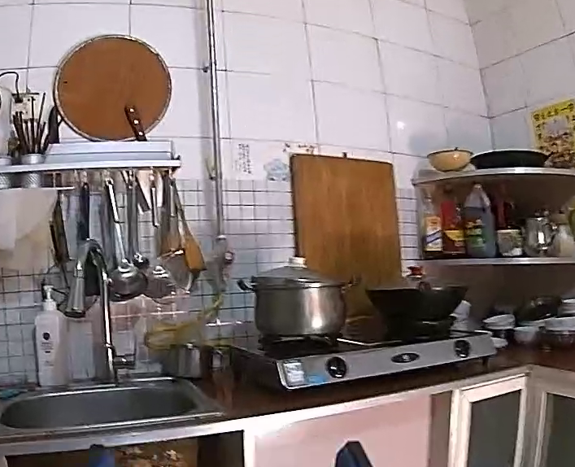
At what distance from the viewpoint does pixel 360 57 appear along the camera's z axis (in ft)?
6.277

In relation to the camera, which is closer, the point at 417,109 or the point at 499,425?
the point at 499,425

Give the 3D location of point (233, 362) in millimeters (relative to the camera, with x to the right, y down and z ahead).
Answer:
(-147, 357, 1358)

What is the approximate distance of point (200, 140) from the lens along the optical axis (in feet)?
5.178

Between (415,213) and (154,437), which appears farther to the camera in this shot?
(415,213)

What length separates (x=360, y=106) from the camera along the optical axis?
1.878 meters

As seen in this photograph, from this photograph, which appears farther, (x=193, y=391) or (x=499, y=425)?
(x=499, y=425)

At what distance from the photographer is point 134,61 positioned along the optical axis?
4.906 feet

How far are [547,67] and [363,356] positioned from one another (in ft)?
5.147

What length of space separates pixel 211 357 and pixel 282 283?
13.30 inches

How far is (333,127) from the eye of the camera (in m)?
1.807

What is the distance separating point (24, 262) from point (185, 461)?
0.701m

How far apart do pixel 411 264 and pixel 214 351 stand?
873mm

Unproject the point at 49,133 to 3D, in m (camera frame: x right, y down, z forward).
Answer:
(-0.687, -0.320, 1.349)

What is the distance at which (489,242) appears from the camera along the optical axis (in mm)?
1790

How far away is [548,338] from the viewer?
157.1 centimetres

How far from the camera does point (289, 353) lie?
1.168m

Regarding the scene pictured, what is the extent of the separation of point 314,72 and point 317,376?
1159mm

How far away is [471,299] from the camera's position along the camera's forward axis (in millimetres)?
1939

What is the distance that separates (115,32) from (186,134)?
43.4 cm

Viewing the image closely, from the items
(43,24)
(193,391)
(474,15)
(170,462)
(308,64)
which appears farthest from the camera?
(474,15)

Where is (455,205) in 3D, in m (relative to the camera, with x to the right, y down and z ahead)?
(0.662, -0.126, 1.901)

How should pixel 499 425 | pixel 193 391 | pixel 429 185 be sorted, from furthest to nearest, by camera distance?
pixel 429 185
pixel 499 425
pixel 193 391
